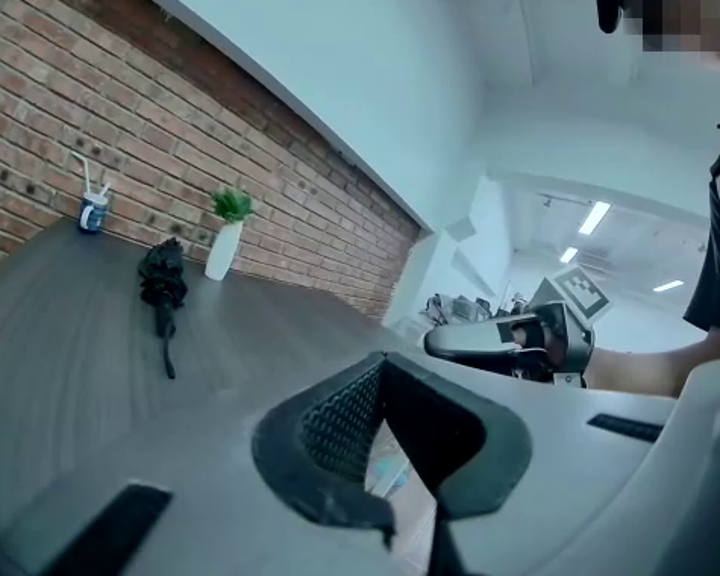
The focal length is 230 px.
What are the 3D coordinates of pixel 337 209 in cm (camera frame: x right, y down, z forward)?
(-12.3, -39.8, 113.0)

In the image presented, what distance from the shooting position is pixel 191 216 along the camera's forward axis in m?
0.680

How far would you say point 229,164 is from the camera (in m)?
0.692

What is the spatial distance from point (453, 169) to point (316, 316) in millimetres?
1618

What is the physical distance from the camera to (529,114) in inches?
52.32

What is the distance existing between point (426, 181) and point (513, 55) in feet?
5.153

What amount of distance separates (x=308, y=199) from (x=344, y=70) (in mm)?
584

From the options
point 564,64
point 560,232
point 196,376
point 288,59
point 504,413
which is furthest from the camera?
point 560,232

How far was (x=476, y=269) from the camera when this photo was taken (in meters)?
3.111

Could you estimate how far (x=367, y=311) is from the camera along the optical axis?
168.3 centimetres

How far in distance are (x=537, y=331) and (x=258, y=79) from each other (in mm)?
991

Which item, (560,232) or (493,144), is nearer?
(493,144)

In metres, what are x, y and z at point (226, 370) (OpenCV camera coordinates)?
(-0.225, 0.145, 0.367)

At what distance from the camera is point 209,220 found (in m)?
0.732

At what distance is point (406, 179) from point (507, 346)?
4.210 ft

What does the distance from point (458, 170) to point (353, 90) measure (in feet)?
4.228

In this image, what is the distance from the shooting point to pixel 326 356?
585 mm

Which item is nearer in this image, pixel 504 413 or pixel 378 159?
pixel 504 413

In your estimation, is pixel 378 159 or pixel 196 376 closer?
pixel 196 376

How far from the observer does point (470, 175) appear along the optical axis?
1599mm

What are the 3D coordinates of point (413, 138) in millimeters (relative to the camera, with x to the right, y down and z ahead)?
(300, -869, 1128)

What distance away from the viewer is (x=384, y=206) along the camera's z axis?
4.530 feet

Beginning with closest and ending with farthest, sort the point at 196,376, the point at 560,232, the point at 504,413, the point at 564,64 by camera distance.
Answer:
the point at 504,413 < the point at 196,376 < the point at 564,64 < the point at 560,232
